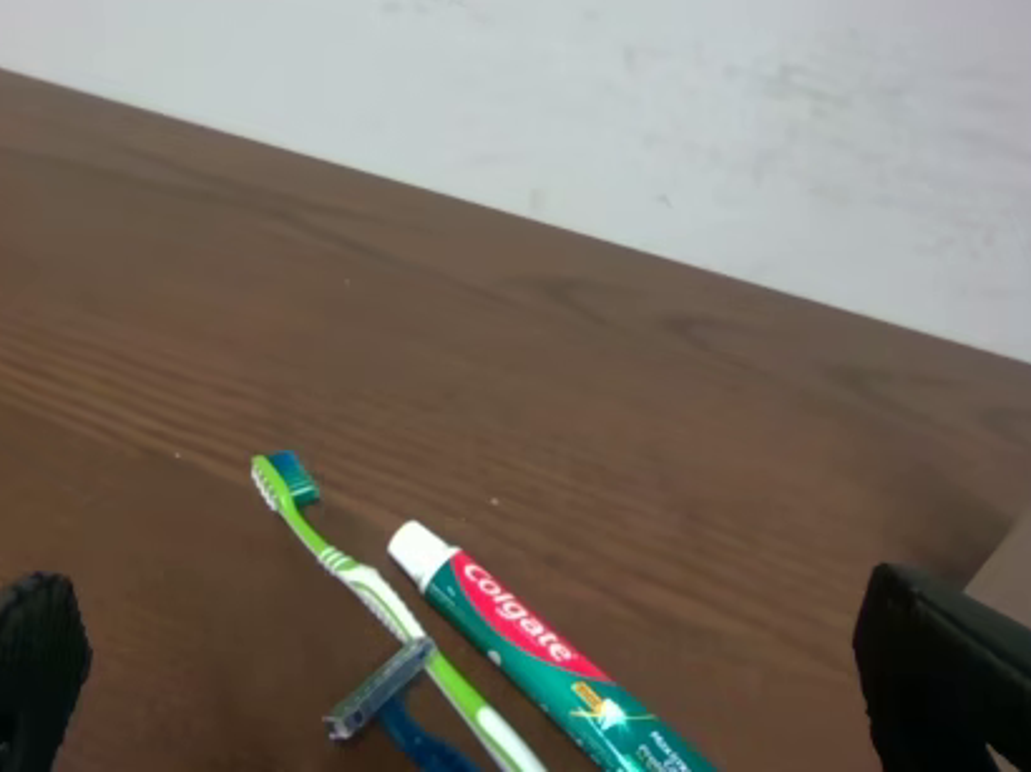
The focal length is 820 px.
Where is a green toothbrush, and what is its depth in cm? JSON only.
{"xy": [285, 484], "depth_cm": 32.7}
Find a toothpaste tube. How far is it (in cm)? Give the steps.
Position in the image: (509, 634)
Opposite edges: (524, 687), (565, 639)
Span in pixels = √((565 − 524)² + (687 − 639)²) = 63 px
Real span ≈ 2.1 cm
Depth = focal length × real span ÷ span in pixels = 820 × 2.1 ÷ 63 = 27.3 cm
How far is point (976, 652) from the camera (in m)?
0.074
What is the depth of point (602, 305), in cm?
53.4
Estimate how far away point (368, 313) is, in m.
0.467
